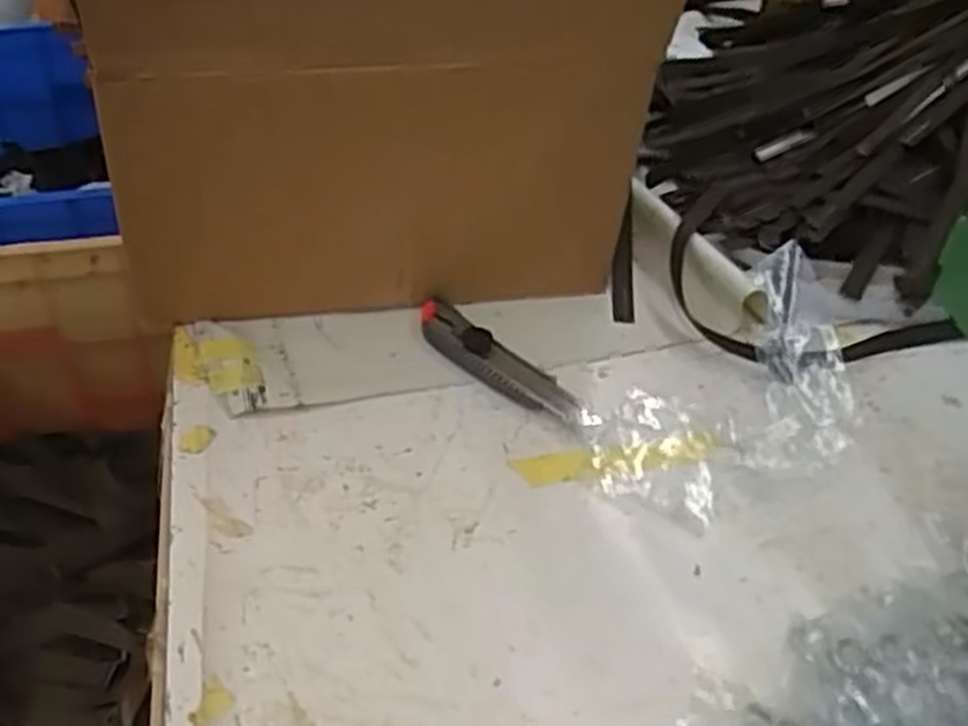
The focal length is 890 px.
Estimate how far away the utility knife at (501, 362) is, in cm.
63.4
